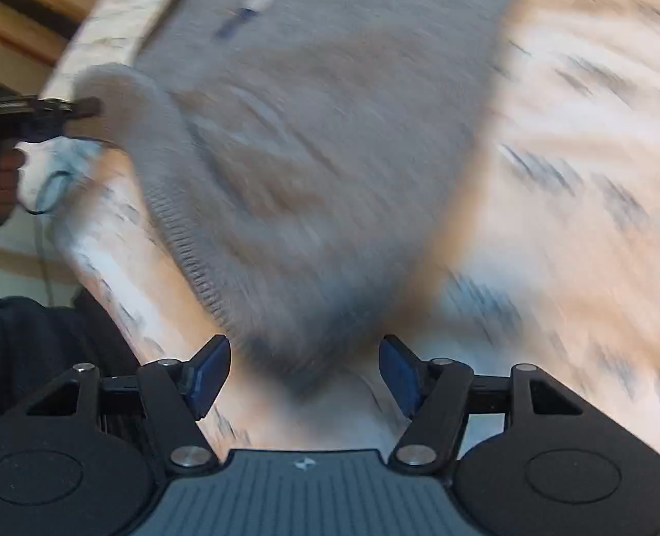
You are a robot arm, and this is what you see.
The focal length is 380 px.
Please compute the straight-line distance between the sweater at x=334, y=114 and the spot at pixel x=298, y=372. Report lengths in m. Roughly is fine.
roughly 0.15 metres
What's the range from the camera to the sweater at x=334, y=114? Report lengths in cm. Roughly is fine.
roughly 22 centimetres
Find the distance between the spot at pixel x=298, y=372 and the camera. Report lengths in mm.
roughly 189 millimetres
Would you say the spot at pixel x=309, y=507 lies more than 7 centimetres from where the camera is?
no
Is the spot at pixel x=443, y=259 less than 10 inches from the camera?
yes
